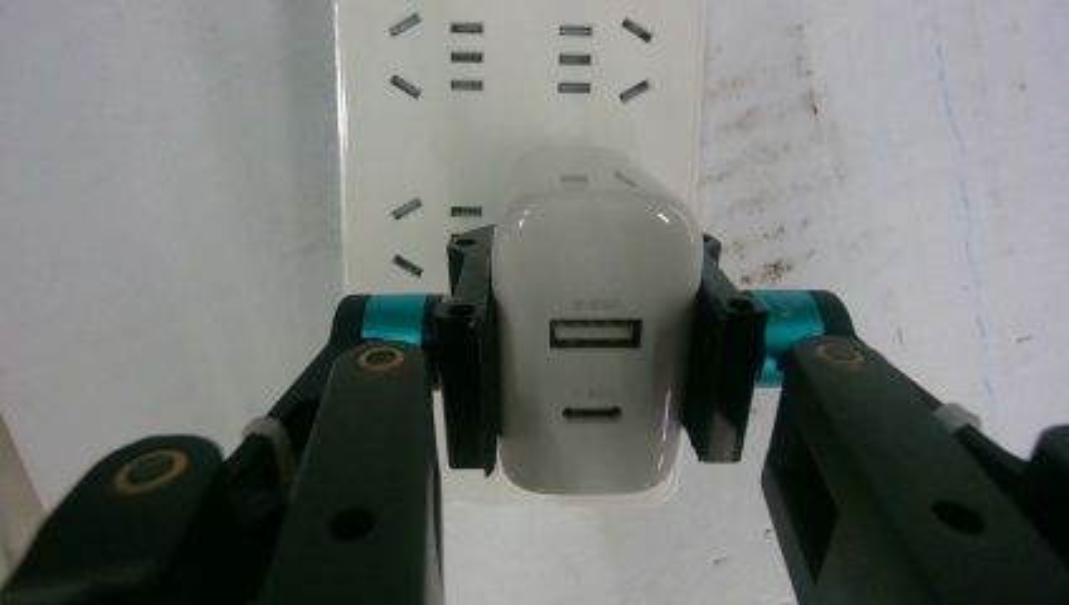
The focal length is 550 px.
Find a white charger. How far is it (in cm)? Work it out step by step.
Position in the image: (596, 260)
Edge pixels: (500, 322), (689, 322)
Apparent span = 689 - 500 = 189 px
Physical span ~ 2.4 cm
Depth = focal length * physical span / apparent span = 550 * 2.4 / 189 = 7.0 cm
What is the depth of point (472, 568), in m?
0.179
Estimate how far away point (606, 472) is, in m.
0.076
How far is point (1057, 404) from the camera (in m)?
0.174
